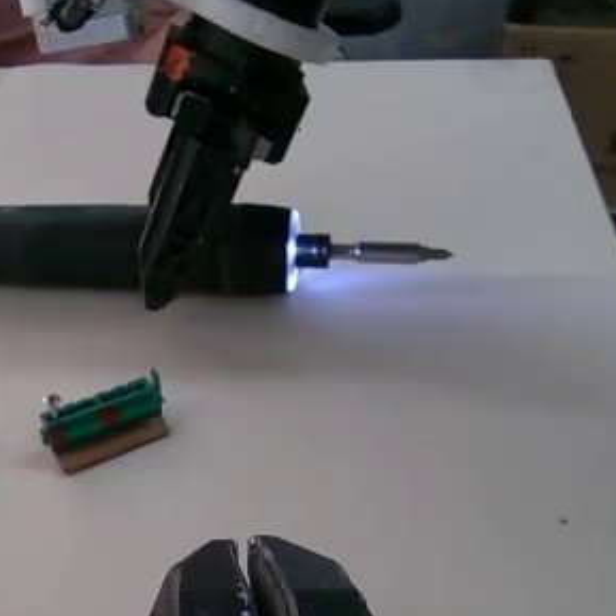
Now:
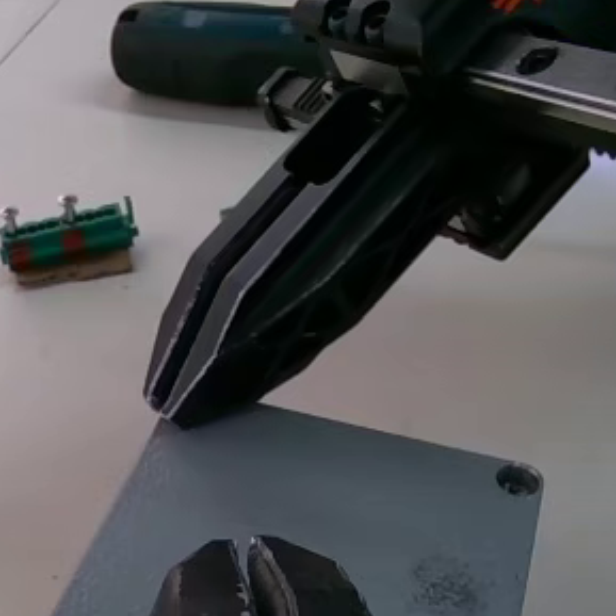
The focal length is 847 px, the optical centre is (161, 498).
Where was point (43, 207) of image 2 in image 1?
out of view
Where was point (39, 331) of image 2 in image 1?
out of view
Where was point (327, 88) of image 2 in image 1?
moved
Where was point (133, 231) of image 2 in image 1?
out of view
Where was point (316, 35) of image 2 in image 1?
moved
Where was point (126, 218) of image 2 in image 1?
out of view
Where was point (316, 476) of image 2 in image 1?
out of view
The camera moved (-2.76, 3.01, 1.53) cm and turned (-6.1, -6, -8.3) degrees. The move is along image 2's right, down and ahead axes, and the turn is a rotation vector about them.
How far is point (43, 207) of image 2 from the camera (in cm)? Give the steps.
Match in image 1: out of view, so can't triangulate
Estimated depth ≈ 33.0 cm
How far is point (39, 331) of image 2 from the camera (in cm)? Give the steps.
Match in image 1: out of view, so can't triangulate
Estimated depth ≈ 28.6 cm
